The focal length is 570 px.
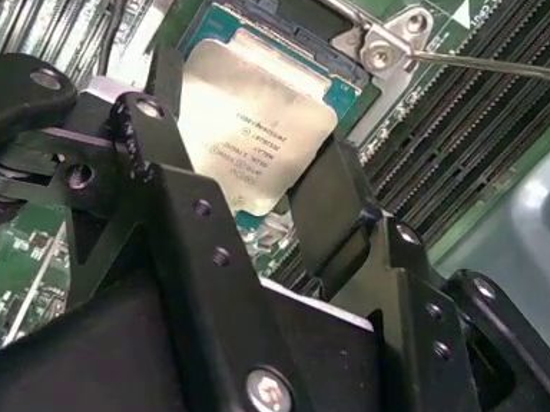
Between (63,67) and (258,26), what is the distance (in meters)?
0.058

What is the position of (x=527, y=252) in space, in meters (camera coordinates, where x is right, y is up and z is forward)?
(0.076, -0.014, 0.182)

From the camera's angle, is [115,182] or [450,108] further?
[450,108]

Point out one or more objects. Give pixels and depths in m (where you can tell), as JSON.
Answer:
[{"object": "thin lever wire", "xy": [536, 70]}, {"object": "cpu", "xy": [259, 123], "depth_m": 0.145}, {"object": "open socket", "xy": [235, 25], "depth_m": 0.143}]

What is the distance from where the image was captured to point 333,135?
15.0 cm

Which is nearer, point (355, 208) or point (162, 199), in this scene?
point (162, 199)

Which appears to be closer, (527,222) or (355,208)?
(355,208)

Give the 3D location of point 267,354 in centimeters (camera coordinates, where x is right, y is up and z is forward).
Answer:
(-0.1, -1.7, 6.8)

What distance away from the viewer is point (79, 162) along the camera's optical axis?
0.328 feet

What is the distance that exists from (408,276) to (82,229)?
0.198 ft

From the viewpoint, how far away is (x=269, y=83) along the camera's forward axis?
0.459 ft

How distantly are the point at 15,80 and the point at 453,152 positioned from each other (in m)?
0.134

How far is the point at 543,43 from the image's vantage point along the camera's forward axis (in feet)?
0.538

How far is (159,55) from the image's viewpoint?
132mm

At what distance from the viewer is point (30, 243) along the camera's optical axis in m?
0.192

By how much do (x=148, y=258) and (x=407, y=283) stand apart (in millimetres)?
45

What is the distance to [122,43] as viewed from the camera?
0.505 feet

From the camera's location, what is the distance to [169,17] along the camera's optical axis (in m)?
0.151
